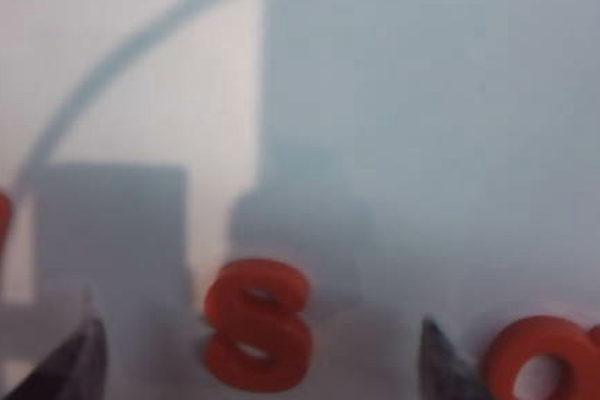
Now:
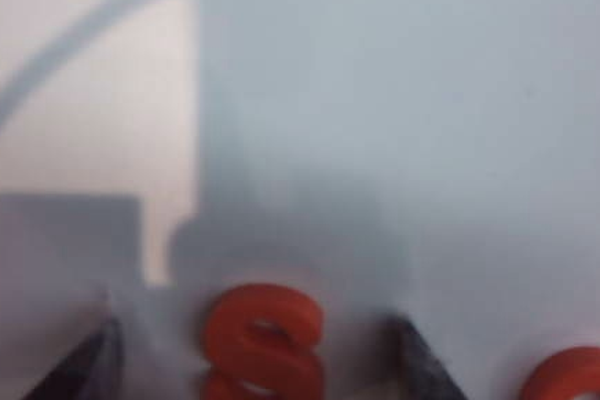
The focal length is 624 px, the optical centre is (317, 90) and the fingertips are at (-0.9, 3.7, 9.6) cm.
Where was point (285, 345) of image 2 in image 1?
[275, 311]
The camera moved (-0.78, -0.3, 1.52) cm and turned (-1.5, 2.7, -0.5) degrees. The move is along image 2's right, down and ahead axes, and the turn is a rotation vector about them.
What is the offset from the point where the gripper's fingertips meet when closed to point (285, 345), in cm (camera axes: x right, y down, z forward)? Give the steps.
Same point in image 1: (275, 311)
Lens distortion: small
Without the rotation = (275, 311) rotated by (1.5, -2.7, 0.5) degrees = (244, 293)
Disparity in y = 293 - 345 = -52 px
Pixels from centre = 293 - 90 = 203 px
Depth = (focal length × move down - pixels from centre × move ahead) / disparity = (624 × (-0.3) - 203 × 1.52) / (-52) = (-187.2 - 308.56) / (-52) = -495.76 / (-52) = 9.5 cm
Right of the camera = (x - centre x) × depth / focal length = (285 - 317) × 9.5 / 624 = -0.5 cm
Down from the camera = (y - centre y) × depth / focal length = (345 - 90) × 9.5 / 624 = 3.9 cm
From the fingertips = (right, down, depth) - fingertips = (-0.5, 3.9, 9.5) - (-0.9, 3.7, 9.6) = (0.4, 0.2, -0.1) cm
Between the fingers? yes
